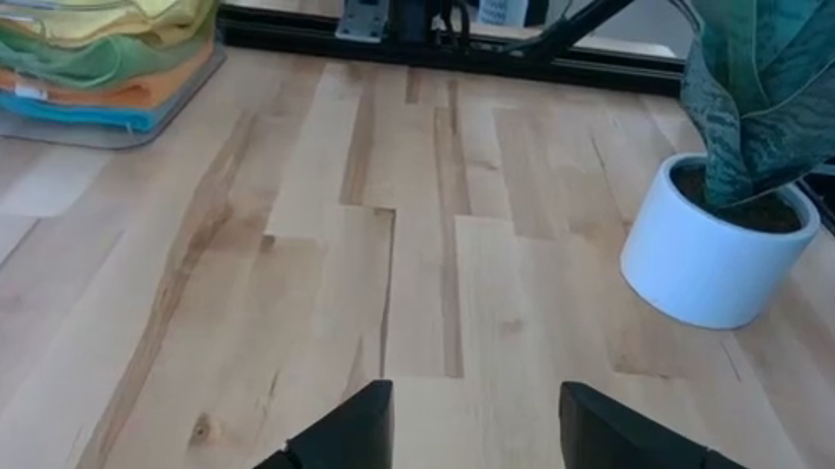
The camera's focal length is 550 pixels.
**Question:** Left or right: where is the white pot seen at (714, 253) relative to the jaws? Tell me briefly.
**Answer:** Hmm, right.

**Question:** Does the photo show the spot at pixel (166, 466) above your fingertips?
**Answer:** No.

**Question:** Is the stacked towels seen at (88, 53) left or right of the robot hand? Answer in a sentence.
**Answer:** For the stacked towels, it's left.

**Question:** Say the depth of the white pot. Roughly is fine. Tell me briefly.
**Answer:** About 13 in.

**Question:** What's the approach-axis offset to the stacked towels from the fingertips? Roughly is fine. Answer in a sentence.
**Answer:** The stacked towels are 13 in ahead.

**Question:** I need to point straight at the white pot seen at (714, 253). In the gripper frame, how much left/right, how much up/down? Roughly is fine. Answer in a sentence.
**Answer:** Move 6 in right and 1 in down.

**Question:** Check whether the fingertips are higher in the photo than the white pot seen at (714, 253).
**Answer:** No.

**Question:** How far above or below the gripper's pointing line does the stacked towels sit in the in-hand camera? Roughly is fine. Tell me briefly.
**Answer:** Roughly 4 in up.

